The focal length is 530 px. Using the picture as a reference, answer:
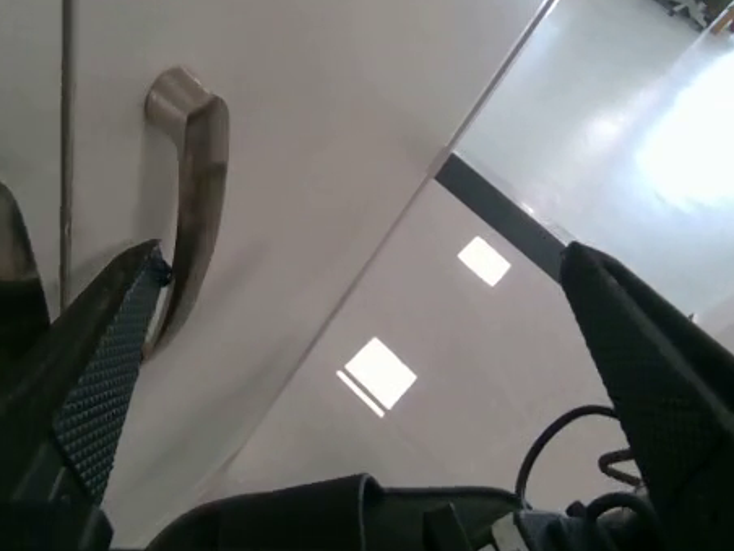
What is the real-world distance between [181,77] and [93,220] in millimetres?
38

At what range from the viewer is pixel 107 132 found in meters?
0.10

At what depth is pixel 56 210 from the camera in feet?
0.33

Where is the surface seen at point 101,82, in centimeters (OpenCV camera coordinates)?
(-4.6, -3.4, 8.9)

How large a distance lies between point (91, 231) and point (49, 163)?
2.7cm

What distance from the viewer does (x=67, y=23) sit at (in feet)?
0.25

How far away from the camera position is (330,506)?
10.55 inches

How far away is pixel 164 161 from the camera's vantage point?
121 millimetres

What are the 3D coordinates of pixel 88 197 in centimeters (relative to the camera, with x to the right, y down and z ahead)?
(-5.8, -1.6, 10.7)

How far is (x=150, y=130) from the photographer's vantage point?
0.359 ft

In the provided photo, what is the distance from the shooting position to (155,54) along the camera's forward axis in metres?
0.10

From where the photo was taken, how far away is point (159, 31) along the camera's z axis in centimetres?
9.3

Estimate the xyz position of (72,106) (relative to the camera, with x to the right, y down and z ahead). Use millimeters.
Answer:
(-51, -29, 87)

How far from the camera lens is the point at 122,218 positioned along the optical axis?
12.2 centimetres
